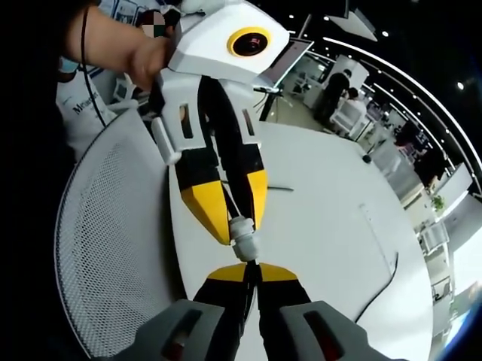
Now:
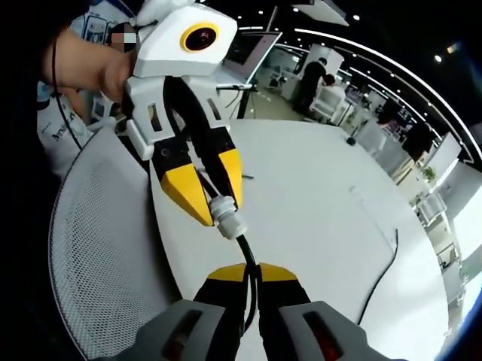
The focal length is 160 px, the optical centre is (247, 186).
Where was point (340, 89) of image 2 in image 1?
[361, 104]
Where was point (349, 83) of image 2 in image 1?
[371, 98]
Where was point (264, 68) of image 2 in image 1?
[290, 74]
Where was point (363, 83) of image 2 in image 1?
[385, 101]
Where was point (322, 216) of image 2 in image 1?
[330, 230]
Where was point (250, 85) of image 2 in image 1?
[277, 89]
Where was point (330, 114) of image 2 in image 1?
[349, 128]
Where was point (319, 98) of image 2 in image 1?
[341, 110]
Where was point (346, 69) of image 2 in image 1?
[370, 85]
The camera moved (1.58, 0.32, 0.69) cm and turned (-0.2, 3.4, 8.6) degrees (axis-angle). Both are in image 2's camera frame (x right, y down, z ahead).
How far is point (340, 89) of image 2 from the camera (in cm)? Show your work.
Match in image 1: (361, 104)
Lens distortion: too large to triangulate
Depth by eye ≈ 189.8 cm
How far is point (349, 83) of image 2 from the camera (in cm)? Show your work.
Match in image 1: (371, 98)
Lens distortion: too large to triangulate
Depth by eye ≈ 338.5 cm
